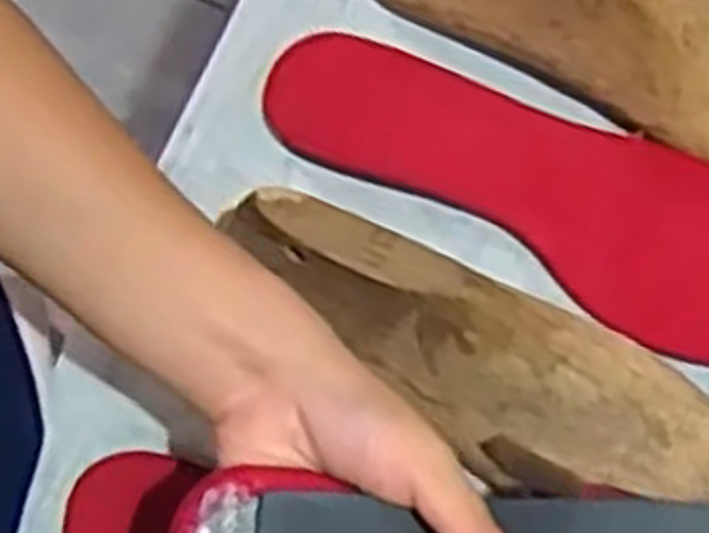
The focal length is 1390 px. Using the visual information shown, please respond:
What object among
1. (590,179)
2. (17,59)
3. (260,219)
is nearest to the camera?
(17,59)

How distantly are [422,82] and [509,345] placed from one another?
5.65 inches

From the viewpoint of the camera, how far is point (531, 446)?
1.768 feet

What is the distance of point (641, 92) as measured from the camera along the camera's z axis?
0.582 m

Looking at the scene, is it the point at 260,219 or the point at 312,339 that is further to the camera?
the point at 260,219

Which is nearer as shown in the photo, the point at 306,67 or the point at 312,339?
the point at 312,339

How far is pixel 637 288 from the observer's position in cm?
57.4

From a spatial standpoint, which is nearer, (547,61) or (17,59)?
(17,59)

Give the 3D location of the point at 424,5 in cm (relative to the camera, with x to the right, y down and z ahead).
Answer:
(3.0, -11.2, 60.1)

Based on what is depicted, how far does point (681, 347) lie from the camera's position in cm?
57.0

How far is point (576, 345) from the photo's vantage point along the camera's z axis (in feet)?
1.736

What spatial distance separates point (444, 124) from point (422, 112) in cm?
1.1

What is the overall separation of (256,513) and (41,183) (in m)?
0.129

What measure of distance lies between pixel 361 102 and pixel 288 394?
179 mm

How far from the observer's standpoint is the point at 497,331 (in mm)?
506

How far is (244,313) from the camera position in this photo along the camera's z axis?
0.466 meters

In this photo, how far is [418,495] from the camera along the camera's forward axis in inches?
17.09

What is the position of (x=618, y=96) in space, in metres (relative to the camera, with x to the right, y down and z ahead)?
(0.112, -0.072, 0.588)

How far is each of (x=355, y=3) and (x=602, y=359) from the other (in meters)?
0.203

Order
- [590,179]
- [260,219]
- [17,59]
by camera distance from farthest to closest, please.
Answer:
[590,179]
[260,219]
[17,59]

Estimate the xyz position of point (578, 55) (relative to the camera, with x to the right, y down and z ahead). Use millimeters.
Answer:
(94, -88, 584)

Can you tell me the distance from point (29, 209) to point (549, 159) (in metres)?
0.228

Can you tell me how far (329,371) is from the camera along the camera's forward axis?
46.0 cm
